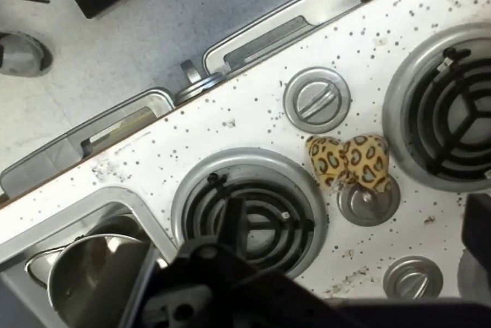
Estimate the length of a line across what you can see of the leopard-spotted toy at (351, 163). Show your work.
Real span ≈ 5.7 cm
Edges: (313, 165), (389, 162)
Apparent span = sqrt((389 - 313)^2 + (165 - 162)^2) = 76 px
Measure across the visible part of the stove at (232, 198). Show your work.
Real span ≈ 12.9 cm
Edges: (181, 182), (326, 229)
Apparent span = sqrt((326 - 181)^2 + (229 - 182)^2) = 152 px
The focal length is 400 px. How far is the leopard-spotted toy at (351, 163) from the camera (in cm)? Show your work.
Depth = focal length * real span / apparent span = 400 * 5.7 / 76 = 30.0 cm
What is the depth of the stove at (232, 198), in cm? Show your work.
Depth = focal length * real span / apparent span = 400 * 12.9 / 152 = 33.9 cm
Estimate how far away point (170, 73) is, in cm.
85.2
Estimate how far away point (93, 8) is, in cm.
79.9
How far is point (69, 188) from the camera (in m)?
0.347
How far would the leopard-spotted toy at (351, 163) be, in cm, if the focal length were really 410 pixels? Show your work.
Depth = focal length * real span / apparent span = 410 * 5.7 / 76 = 30.8 cm
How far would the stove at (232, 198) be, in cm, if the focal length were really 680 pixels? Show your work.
Depth = focal length * real span / apparent span = 680 * 12.9 / 152 = 57.7 cm
